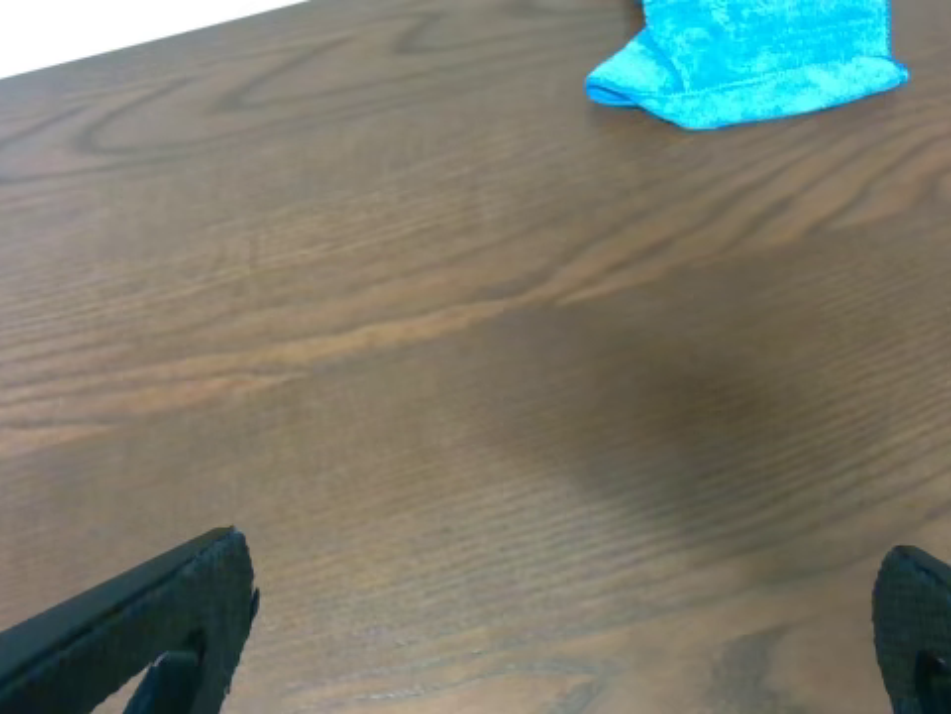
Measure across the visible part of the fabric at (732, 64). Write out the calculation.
Real size ≈ 18.1 cm
Opposite edges: (603, 64), (898, 64)
Size in pixels = 898 - 603 = 295 px
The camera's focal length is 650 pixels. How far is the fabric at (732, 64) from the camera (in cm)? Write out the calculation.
Distance from the camera = focal length × real size / size in pixels = 650 × 18.1 / 295 = 39.9 cm
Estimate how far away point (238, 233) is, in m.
0.399
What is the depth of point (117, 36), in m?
0.517
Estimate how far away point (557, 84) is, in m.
0.436
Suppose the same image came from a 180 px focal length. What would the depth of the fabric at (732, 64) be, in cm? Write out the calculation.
Distance from the camera = focal length × real size / size in pixels = 180 × 18.1 / 295 = 11.0 cm
